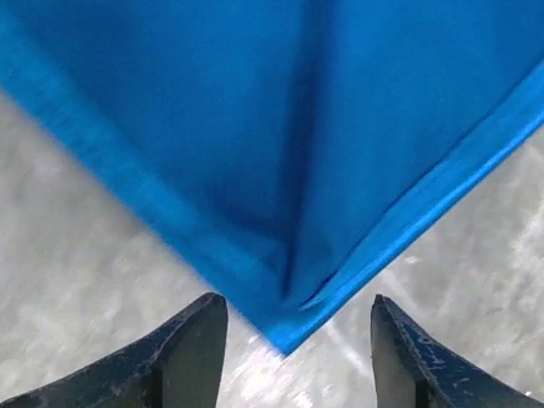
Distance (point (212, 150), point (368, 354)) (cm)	9.8
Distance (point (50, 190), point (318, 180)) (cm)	8.2
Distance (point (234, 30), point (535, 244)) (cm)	14.0
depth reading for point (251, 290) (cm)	17.4
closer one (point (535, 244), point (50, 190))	point (50, 190)
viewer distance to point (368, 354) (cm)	20.4
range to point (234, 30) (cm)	16.7
